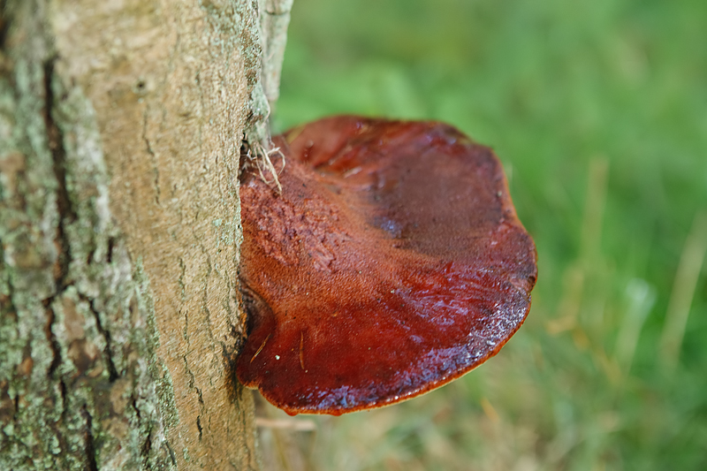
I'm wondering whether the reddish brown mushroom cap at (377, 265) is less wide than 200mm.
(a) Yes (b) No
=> a
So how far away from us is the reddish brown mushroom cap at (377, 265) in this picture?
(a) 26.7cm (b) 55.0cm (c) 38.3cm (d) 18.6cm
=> c
